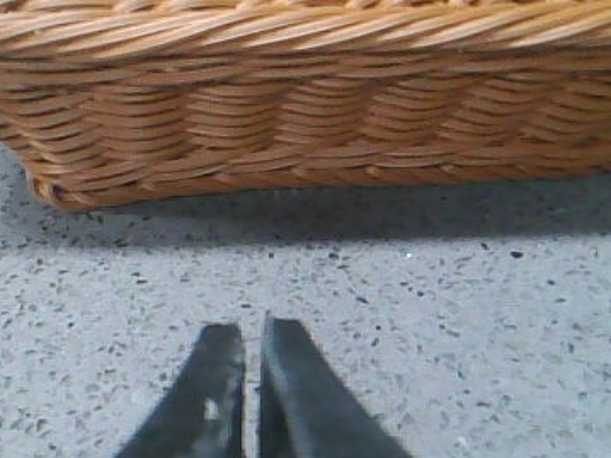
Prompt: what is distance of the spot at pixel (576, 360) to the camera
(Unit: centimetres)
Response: 18.4 cm.

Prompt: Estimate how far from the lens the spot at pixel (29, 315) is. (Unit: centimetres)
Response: It's about 18.9 cm away.

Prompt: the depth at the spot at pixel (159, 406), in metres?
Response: 0.092 m, roughly.

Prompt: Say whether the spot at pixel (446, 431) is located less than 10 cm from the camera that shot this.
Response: Nope

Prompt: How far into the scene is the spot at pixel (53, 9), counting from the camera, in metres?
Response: I'd say 0.160 m.

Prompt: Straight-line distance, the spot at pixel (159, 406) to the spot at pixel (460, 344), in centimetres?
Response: 10.6 cm or so.

